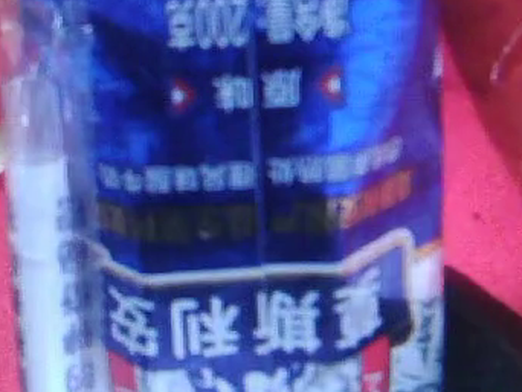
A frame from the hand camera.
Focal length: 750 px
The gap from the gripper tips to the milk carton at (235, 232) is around 45mm.
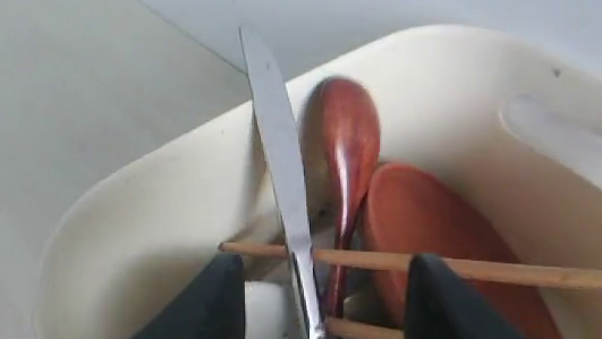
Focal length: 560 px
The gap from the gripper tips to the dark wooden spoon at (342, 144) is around 140mm.
